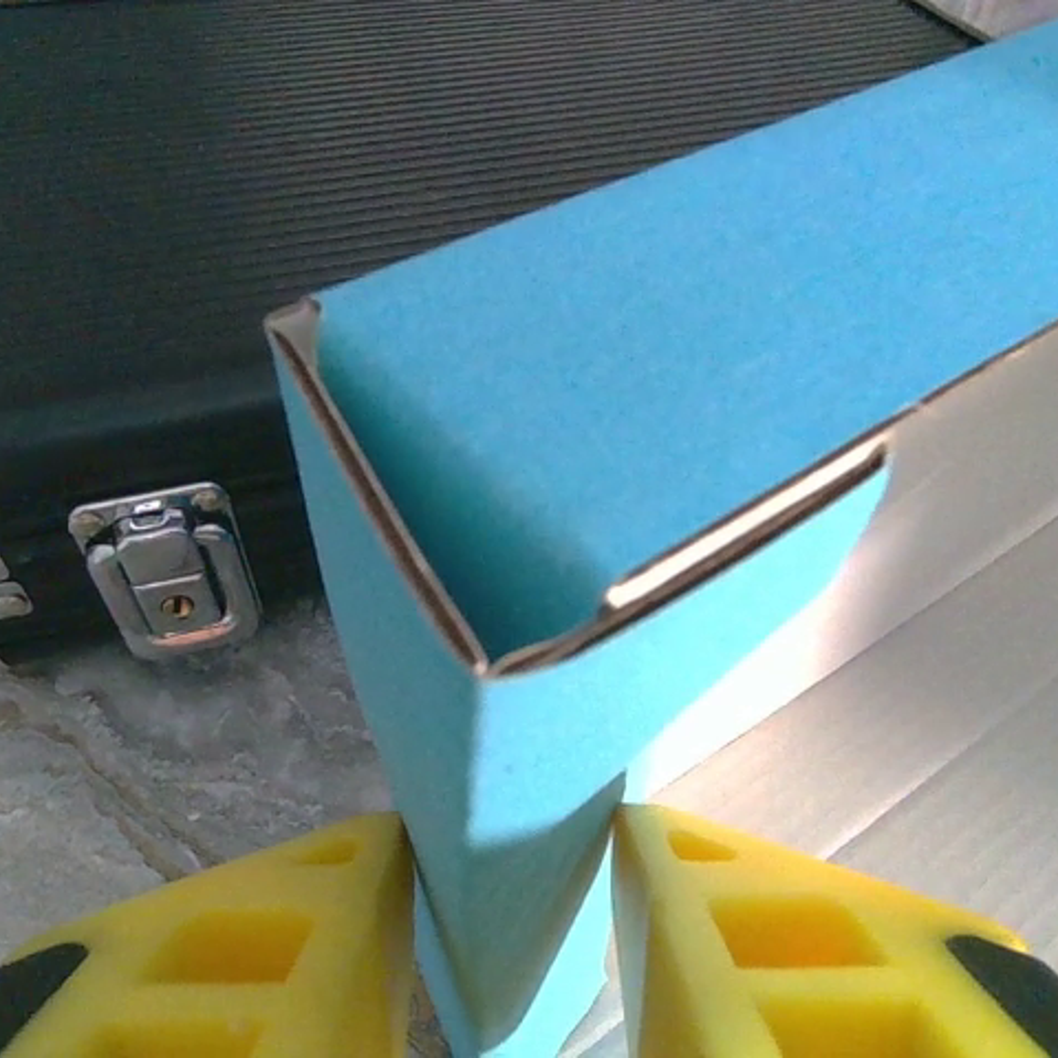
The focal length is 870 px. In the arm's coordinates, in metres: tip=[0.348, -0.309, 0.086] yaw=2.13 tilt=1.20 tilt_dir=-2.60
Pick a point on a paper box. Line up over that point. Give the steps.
Paper box: pixel (664, 331)
Where the gripper would land: (510, 855)
Offset right in the image ~ 0.009 m
Offset up in the image ~ 0.014 m
Image right, in the arm's axes = (cos(yaw), sin(yaw)) = (cos(2.13), sin(2.13)) = (-0.531, 0.848)
Image up, in the arm's axes = (-sin(yaw), cos(yaw)) = (-0.848, -0.531)
Move = offset right * image right + offset up * image up = 0.009 * (-0.531, 0.848) + 0.014 * (-0.848, -0.531) = (-0.017, 0.000) m
Goal = tip + move = (0.348, -0.309) + (-0.017, 0.000) = (0.331, -0.309) m
Distance to move = sqrt((-0.017)**2 + 0.000**2) = 0.017 m
Lined up already (within 0.02 m)? 0.017 < 0.02, so yes
